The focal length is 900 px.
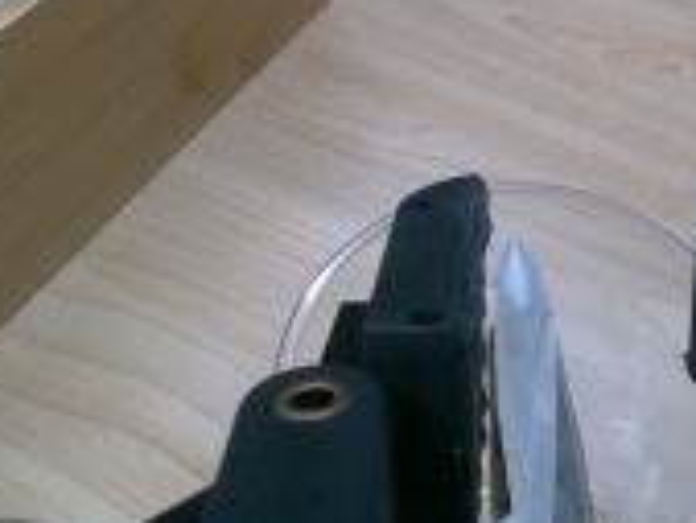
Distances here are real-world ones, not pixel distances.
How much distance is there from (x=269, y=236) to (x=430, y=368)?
205 mm

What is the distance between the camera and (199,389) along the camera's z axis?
24.9 centimetres

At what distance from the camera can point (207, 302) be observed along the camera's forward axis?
265 mm

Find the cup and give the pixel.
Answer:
(632, 228)

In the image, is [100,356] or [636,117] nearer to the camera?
[100,356]

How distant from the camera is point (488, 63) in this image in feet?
1.002

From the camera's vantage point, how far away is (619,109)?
0.284m

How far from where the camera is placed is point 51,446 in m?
0.246

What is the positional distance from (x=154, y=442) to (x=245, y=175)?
9.0 centimetres

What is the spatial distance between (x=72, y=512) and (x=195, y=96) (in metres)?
0.130

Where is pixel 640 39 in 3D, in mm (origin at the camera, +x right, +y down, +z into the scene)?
(104, -79, 301)

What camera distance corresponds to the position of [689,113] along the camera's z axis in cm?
27.8

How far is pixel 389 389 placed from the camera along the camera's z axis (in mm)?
74

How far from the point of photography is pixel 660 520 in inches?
7.95

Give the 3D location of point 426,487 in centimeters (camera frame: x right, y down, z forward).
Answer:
(0.7, 1.9, 7.7)

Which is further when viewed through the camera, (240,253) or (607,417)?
(240,253)

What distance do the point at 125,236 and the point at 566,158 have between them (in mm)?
136
